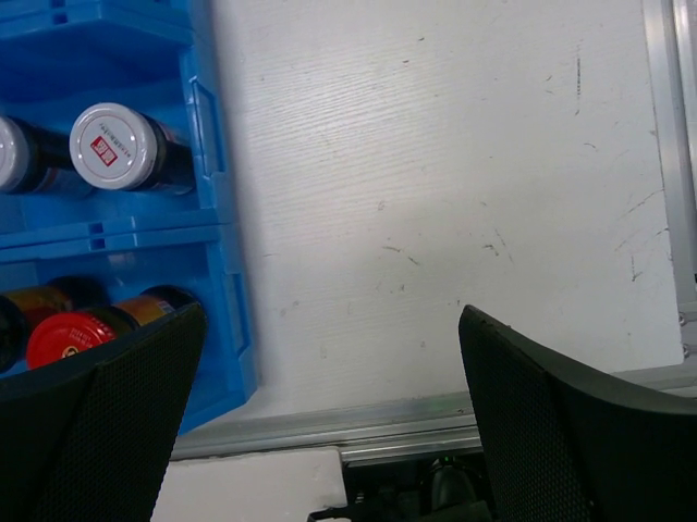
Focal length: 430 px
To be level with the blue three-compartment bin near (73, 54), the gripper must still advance 24.7 cm.
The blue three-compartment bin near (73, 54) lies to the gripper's left.
